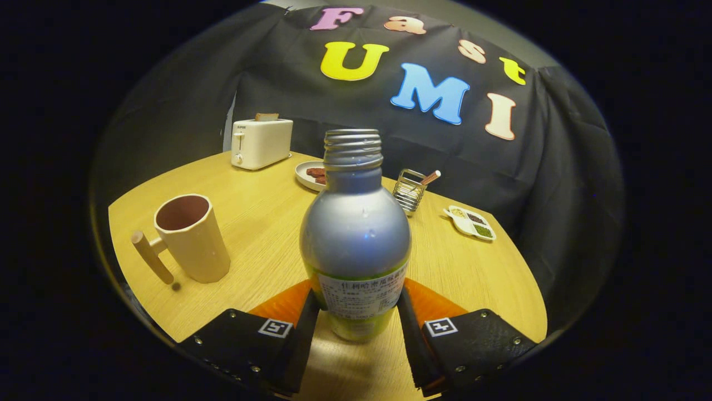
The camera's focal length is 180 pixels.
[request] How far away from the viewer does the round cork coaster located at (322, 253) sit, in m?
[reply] There isn't a round cork coaster in this view.
[request] At which pixel can you see the table, and how far away, in m?
[reply] (267, 222), 0.291 metres
[request] Camera distance of the uncapped bottle, in m?
[reply] Approximately 0.074 metres.
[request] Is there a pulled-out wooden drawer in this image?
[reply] no
